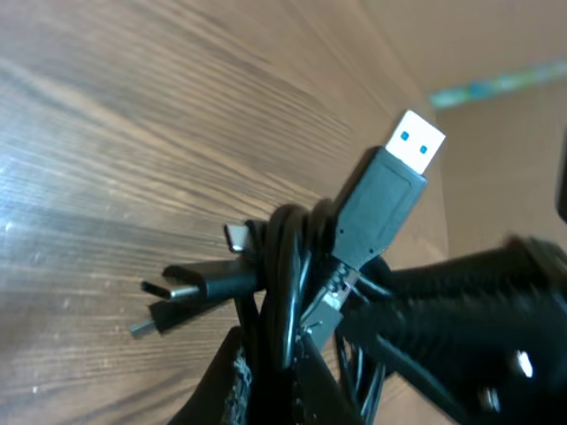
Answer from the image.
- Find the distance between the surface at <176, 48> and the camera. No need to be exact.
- 0.29 meters
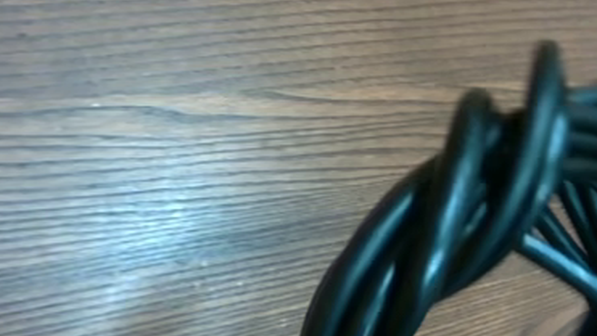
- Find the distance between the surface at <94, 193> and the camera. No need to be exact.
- 0.24 meters
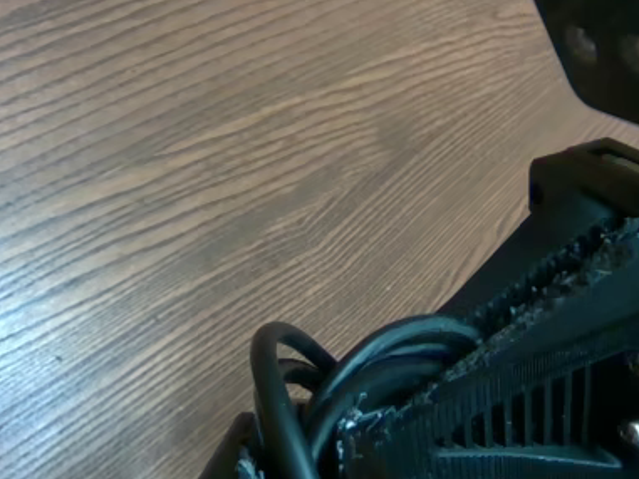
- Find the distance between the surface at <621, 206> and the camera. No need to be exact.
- 0.13 meters
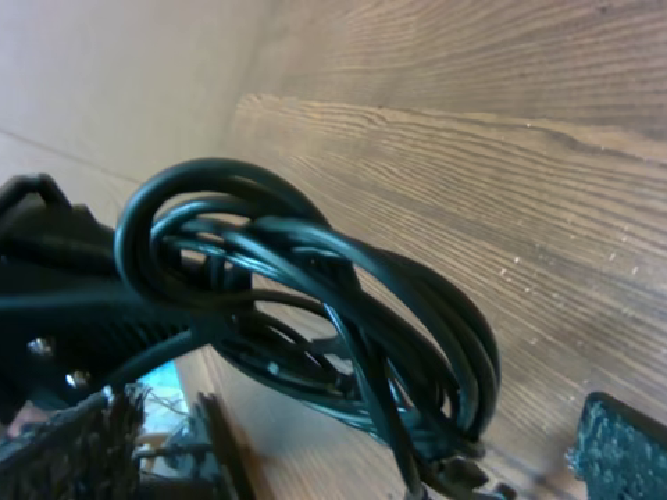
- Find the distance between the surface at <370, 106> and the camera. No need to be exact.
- 0.44 meters
